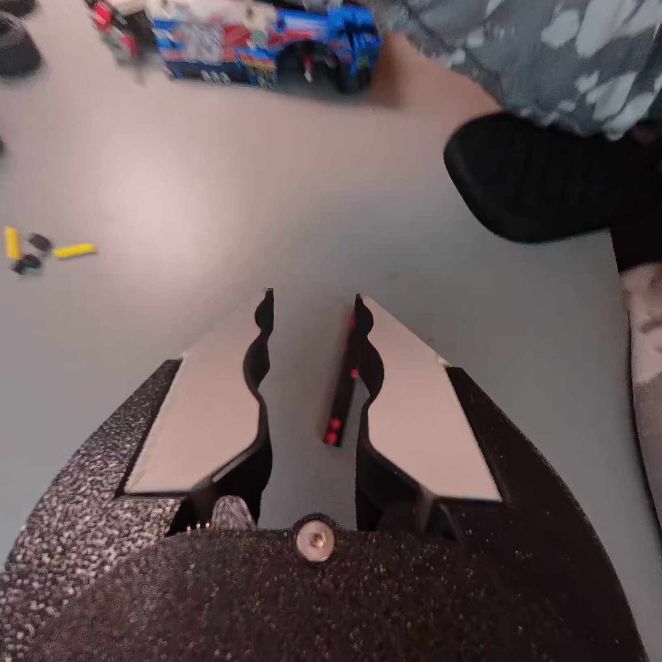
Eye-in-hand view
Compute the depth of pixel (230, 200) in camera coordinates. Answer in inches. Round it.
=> 10 inches
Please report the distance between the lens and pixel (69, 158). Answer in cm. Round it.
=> 24 centimeters
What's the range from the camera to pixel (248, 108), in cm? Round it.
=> 28 centimeters
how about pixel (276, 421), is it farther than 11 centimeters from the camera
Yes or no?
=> Yes
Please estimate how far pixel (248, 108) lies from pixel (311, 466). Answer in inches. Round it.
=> 11 inches
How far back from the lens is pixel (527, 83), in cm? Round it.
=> 23 centimeters
